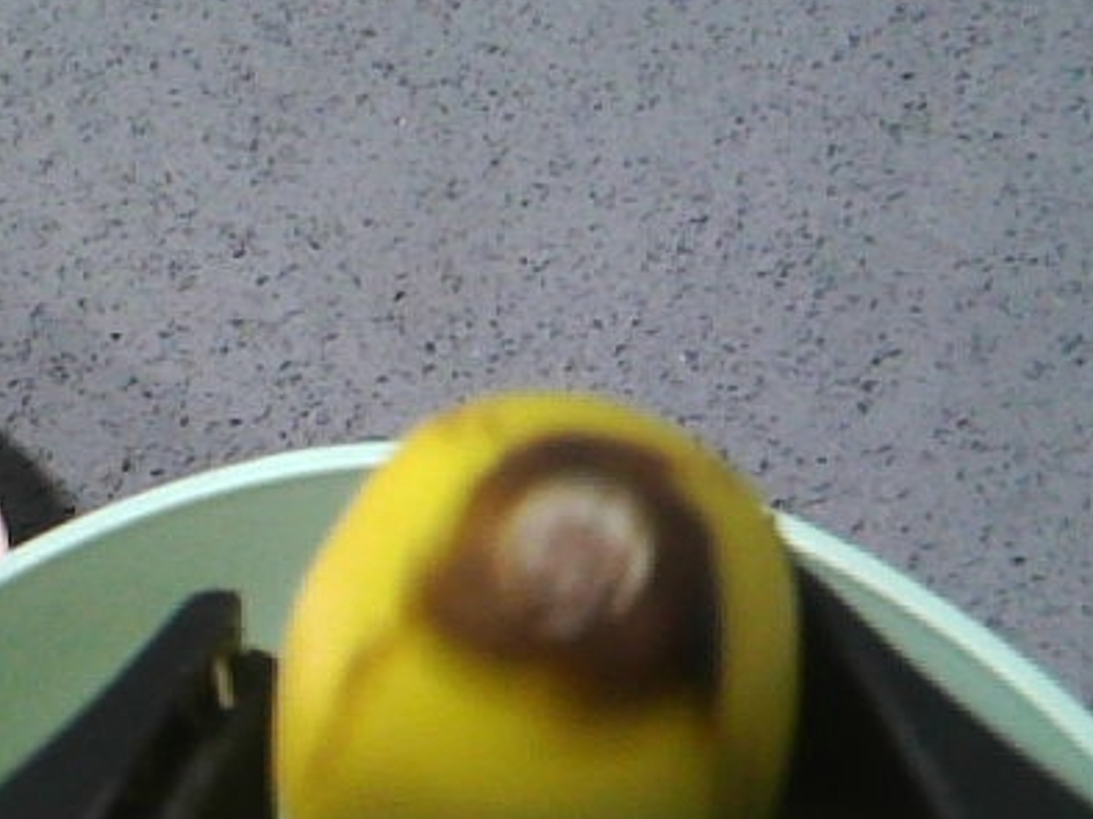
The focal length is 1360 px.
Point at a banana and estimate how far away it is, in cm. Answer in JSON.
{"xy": [534, 725], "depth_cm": 8.5}
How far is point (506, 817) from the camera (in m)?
0.09
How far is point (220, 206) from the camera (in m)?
0.34
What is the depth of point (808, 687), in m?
0.10
